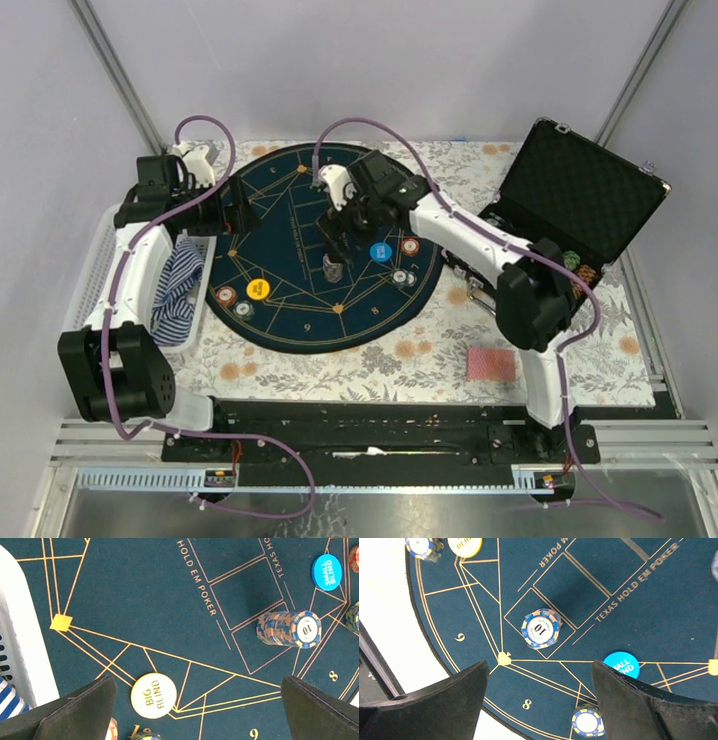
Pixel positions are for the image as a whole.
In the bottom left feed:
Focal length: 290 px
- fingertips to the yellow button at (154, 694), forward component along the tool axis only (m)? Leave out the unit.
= 0.077
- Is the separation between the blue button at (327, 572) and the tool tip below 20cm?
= no
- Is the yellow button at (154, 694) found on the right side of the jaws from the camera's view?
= no
